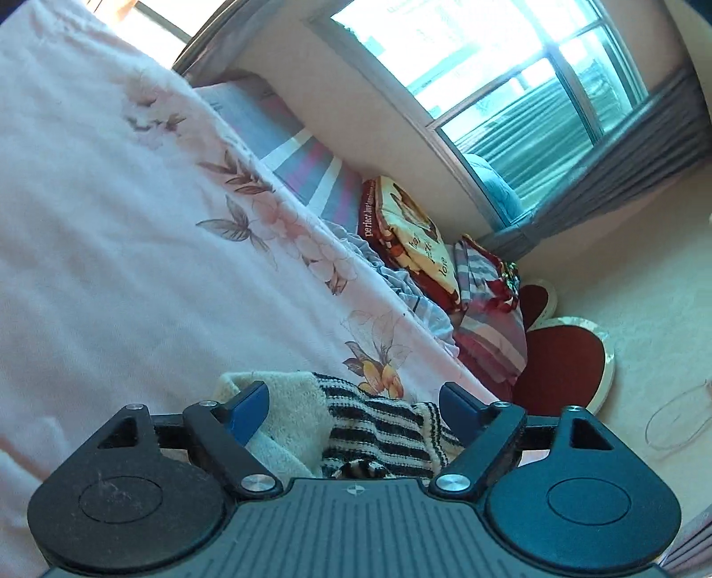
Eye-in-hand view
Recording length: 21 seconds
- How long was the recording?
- 21 seconds
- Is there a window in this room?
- Yes, there is a window at the top of the picture.
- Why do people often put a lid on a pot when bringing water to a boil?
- A lid traps heat and steam, so the water boils faster.
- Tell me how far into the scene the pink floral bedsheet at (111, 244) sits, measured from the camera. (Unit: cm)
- ~12 centimeters
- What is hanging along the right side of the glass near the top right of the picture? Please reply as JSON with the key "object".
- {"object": "curtain"}
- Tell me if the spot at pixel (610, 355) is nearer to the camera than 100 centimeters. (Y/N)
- N
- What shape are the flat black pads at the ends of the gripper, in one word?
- Round
